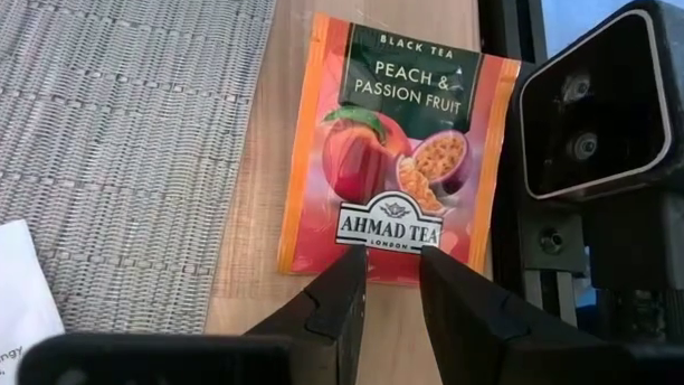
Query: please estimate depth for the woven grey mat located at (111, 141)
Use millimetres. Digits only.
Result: 98
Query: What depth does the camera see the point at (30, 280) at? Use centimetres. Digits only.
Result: 8.1
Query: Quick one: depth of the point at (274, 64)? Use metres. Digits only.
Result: 0.111
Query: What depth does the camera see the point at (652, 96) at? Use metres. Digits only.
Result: 0.085
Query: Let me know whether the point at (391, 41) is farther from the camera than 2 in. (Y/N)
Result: Y
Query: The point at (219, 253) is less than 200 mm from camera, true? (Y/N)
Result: Y
